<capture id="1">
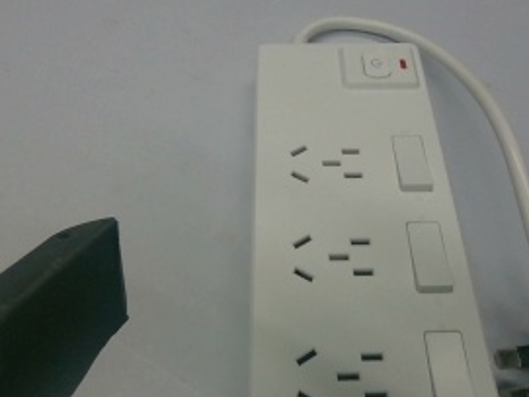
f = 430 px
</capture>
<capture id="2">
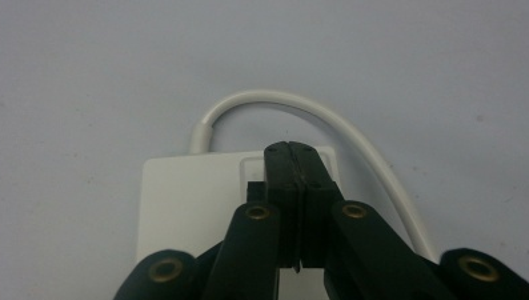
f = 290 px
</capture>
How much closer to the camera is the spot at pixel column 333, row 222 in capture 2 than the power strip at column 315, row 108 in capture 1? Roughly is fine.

5in

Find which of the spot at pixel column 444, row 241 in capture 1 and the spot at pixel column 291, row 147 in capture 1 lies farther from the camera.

the spot at pixel column 291, row 147 in capture 1

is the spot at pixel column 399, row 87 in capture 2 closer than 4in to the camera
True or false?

false

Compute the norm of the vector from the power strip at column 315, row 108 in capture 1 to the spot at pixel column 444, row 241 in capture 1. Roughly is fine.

approximately 3in

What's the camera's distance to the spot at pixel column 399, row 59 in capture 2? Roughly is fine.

approximately 7in

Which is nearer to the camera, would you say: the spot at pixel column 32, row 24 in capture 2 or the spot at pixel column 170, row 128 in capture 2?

the spot at pixel column 170, row 128 in capture 2

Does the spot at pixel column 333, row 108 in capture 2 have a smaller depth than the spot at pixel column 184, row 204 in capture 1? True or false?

true

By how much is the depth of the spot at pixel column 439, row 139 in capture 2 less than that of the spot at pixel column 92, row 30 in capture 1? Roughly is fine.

4in

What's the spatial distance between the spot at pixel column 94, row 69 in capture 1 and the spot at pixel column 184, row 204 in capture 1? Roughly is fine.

approximately 4in

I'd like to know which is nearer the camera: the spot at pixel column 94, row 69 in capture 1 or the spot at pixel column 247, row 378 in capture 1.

the spot at pixel column 247, row 378 in capture 1

